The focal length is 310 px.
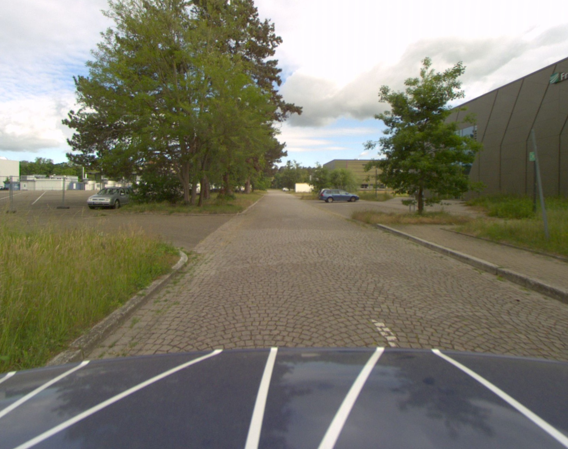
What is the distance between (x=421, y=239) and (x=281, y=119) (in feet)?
78.8

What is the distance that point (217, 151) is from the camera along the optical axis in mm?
18269

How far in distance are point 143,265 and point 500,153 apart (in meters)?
30.6

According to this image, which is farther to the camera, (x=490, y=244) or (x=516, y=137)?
(x=516, y=137)

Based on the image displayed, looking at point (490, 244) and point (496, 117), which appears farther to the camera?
point (496, 117)

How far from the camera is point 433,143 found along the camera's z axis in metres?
13.9

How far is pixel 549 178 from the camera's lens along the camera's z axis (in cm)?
2227

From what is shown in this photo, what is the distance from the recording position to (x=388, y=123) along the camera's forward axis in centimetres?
1577

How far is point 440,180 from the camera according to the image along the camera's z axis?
1462 cm

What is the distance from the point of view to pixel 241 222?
15339 millimetres

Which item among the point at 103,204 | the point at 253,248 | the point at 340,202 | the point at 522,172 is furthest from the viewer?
the point at 340,202

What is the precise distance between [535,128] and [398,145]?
17.3 metres

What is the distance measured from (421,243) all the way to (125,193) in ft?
64.2

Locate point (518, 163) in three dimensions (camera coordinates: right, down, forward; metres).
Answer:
(18.37, -4.84, 24.92)

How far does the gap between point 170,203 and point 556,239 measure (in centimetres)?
1788

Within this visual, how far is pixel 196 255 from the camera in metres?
8.26

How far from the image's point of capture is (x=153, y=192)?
786 inches

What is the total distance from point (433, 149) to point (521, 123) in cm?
1638

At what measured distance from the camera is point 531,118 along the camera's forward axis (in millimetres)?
23320

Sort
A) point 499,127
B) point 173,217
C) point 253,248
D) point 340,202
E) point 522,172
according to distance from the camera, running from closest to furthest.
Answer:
point 253,248
point 173,217
point 522,172
point 499,127
point 340,202

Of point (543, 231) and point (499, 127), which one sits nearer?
point (543, 231)

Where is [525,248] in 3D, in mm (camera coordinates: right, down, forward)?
(5905, 549, 8029)

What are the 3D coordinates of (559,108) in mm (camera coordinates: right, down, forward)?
(18481, -7819, 21045)
